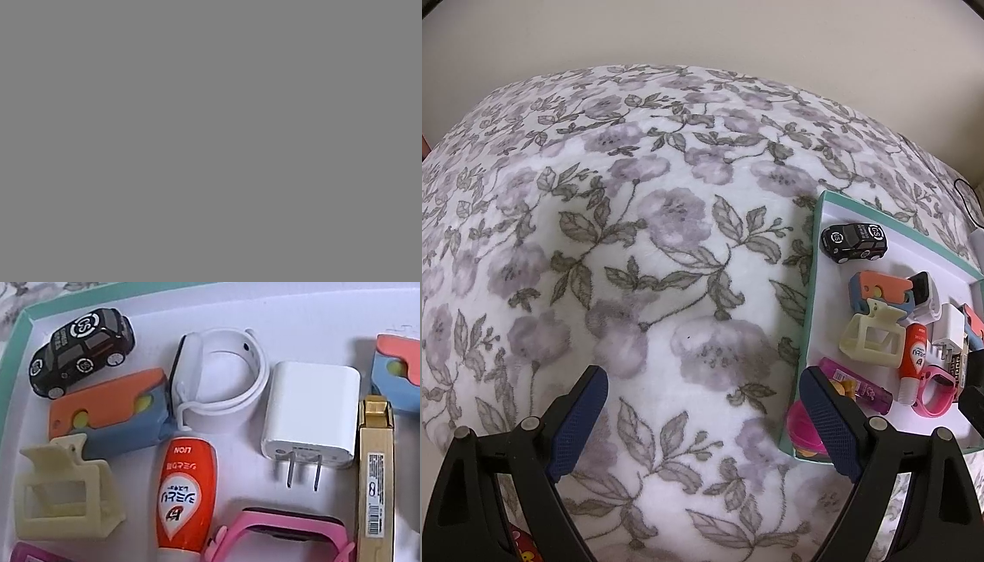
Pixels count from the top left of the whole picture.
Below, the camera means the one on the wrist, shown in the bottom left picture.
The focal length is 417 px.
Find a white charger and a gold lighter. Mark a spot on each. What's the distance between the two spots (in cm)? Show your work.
White charger: at (311, 416), depth: about 18.4 cm
Gold lighter: at (375, 485), depth: about 17.4 cm
Gap across the image: about 4.1 cm
Depth gap = 18.4 - 17.4 = 1.0 cm
Total distance = sqrt(gap across the image^2 + depth gap^2) = sqrt(4.1^2 + 1.0^2) = 4.2 cm
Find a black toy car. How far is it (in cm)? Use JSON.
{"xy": [81, 352], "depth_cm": 22.6}
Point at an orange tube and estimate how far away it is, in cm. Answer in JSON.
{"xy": [185, 509], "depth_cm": 18.3}
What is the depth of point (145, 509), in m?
0.206
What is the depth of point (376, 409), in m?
0.189
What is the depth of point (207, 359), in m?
0.237
